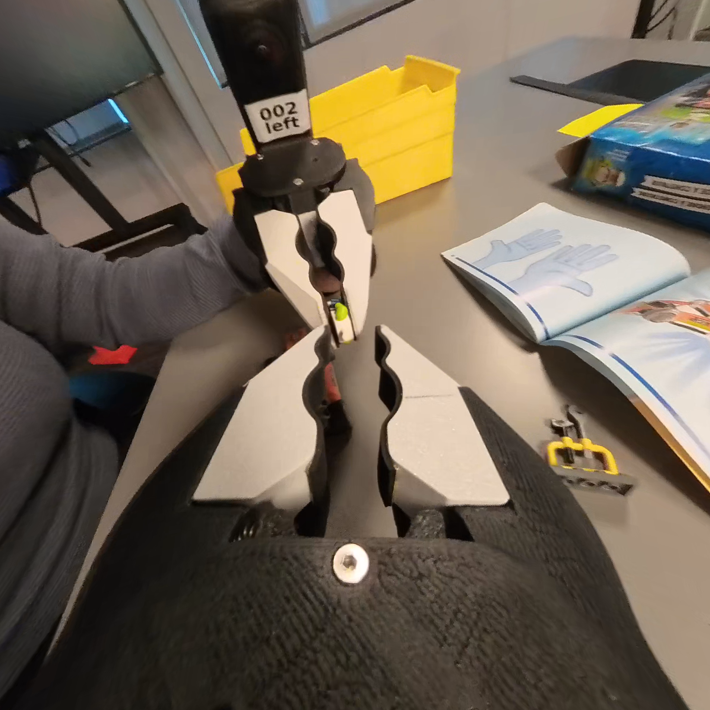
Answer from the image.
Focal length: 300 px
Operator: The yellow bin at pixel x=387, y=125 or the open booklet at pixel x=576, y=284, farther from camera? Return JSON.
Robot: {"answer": "yellow bin"}
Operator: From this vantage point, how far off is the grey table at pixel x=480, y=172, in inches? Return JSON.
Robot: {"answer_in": 14.6}
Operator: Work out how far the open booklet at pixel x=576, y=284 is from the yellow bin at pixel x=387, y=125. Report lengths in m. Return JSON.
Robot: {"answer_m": 0.264}
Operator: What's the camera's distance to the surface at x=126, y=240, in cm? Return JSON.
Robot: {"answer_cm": 161.4}
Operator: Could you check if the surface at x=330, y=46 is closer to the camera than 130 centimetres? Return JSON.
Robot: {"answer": false}
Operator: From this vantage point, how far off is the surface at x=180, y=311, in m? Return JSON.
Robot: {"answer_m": 0.324}
